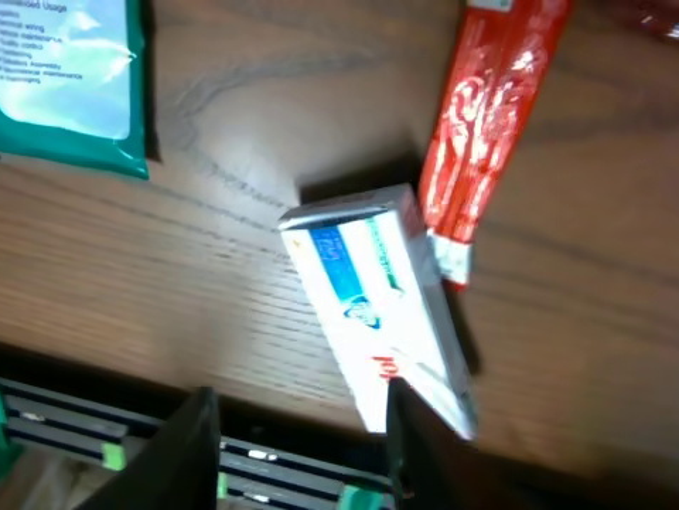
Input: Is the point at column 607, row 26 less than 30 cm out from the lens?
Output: Yes.
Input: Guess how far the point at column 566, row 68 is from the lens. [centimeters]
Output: I'd estimate 17.1 cm.
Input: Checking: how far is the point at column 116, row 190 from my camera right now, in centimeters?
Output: The point at column 116, row 190 sits about 20.9 cm away.
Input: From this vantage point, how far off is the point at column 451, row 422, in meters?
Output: It's about 0.215 m away.
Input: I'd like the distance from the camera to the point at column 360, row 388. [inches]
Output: Estimated at 8.6 in.
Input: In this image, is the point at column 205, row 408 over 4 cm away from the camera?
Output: Yes.
